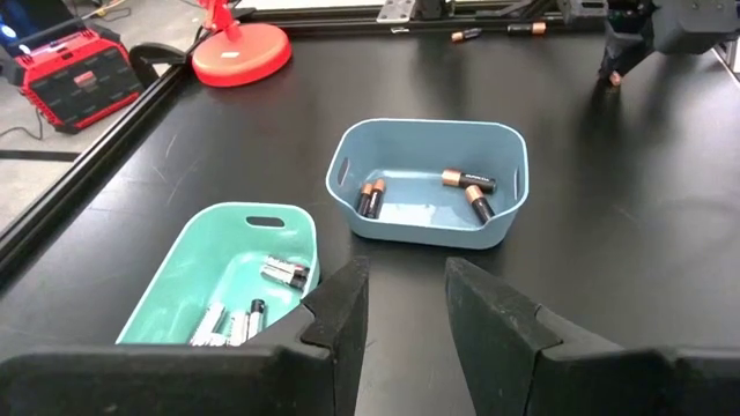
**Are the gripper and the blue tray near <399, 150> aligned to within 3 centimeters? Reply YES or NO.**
YES

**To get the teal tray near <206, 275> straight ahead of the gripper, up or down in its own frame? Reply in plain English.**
In the tool frame, pointing straight at the teal tray near <206, 275> requires the gripper to move down.

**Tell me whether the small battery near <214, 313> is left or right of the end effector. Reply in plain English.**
Measured against the claw, the small battery near <214, 313> lies left.

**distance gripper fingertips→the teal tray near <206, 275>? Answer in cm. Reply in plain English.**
Straight-line range from the fingertips to the teal tray near <206, 275>: 24.6 centimeters.

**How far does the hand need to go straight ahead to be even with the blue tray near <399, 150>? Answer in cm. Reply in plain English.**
Looking down the gripper's axis, the fingertips are behind the blue tray near <399, 150> by 26.6 centimeters.

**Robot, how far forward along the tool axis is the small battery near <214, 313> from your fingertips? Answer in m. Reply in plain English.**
Depth-wise, along the approach, the small battery near <214, 313> lies in front of the fingers by 0.149 meters.

